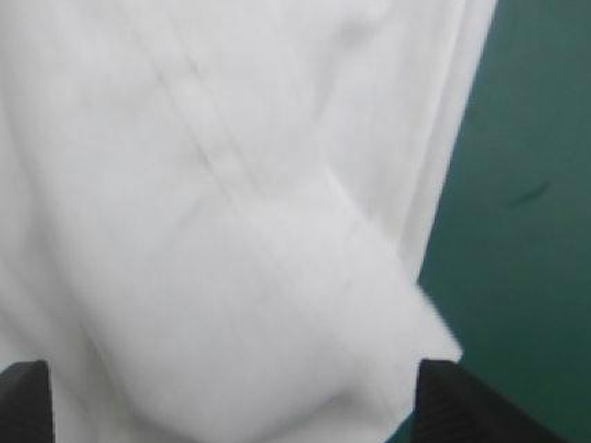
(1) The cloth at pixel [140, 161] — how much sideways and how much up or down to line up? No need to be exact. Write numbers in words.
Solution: left fifteen millimetres, up forty-three millimetres
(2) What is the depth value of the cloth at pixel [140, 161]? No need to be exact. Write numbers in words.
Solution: one hundred sixteen millimetres
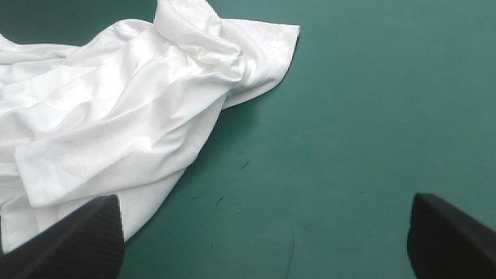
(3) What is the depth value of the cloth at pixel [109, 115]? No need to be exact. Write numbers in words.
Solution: two hundred ninety-four millimetres
